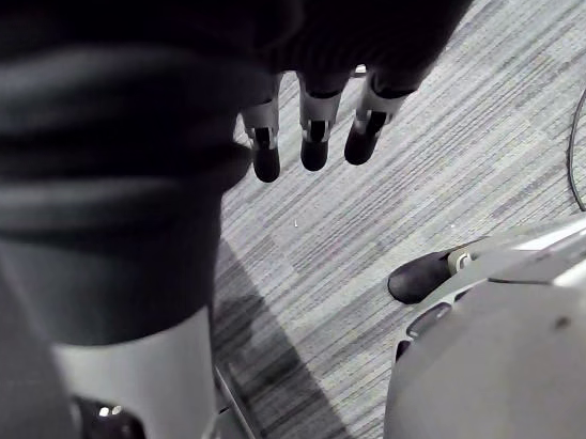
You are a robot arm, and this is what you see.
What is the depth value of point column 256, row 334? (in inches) 25.4 inches
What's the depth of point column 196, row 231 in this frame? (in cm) 6.3 centimetres
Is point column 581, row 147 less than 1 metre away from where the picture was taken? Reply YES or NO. YES
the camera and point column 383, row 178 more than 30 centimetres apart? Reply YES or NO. YES
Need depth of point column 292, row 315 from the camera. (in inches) 24.7 inches
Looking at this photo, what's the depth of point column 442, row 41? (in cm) 8.1 centimetres
